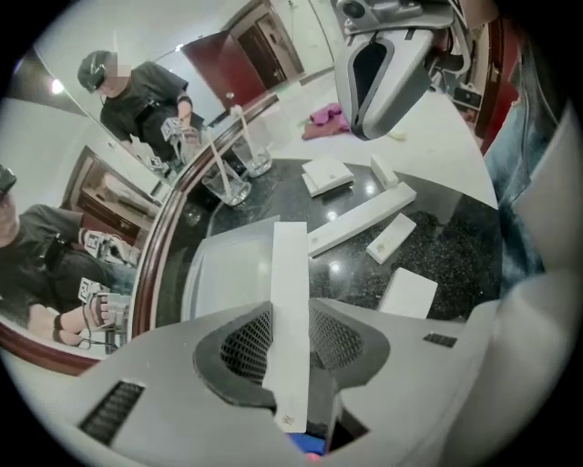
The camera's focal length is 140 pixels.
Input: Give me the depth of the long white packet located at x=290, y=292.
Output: 11.1 centimeters.
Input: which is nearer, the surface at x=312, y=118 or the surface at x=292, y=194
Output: I'd say the surface at x=292, y=194.
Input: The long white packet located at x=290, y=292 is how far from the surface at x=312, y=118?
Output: It comes to 45.7 centimeters.
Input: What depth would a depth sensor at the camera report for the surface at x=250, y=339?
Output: It's about 7.0 centimeters away.
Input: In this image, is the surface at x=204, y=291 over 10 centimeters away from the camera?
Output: yes
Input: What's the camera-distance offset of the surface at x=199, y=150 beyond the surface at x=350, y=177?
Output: By about 6.0 centimeters.
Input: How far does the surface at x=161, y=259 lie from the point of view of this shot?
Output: 19.9 centimeters.
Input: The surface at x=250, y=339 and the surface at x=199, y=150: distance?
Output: That's roughly 39.0 centimeters.
